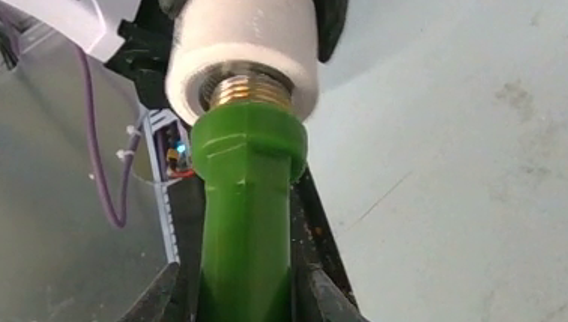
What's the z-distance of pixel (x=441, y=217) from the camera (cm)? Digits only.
47.0
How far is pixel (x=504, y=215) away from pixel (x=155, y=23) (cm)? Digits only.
28.4
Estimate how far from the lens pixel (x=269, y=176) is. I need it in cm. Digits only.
14.2
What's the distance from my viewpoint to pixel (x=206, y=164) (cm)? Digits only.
14.6
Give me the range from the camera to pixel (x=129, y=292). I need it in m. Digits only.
0.558
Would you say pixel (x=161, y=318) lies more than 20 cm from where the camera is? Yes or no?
No
